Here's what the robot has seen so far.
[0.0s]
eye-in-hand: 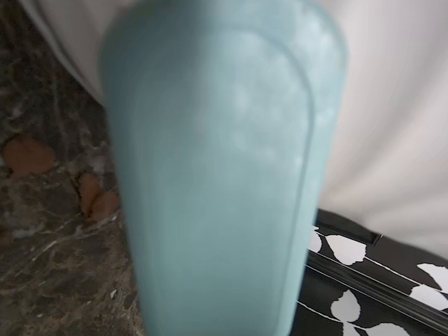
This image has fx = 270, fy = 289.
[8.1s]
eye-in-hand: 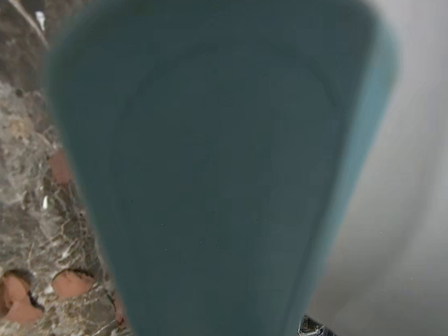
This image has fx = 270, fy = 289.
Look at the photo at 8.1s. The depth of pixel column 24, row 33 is 0.12 m.
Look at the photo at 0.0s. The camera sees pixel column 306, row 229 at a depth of 0.06 m.
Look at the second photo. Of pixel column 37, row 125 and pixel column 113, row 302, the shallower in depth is pixel column 37, row 125.
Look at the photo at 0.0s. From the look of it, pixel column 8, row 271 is 0.13 m from the camera.
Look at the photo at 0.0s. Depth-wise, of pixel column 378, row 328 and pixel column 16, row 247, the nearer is pixel column 16, row 247.
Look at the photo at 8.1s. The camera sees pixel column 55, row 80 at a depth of 0.13 m.
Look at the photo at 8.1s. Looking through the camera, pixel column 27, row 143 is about 0.13 m away.
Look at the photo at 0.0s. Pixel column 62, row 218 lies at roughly 0.15 m from the camera.
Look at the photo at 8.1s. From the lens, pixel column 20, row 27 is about 0.12 m away.
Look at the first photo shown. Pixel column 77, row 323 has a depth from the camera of 0.18 m.
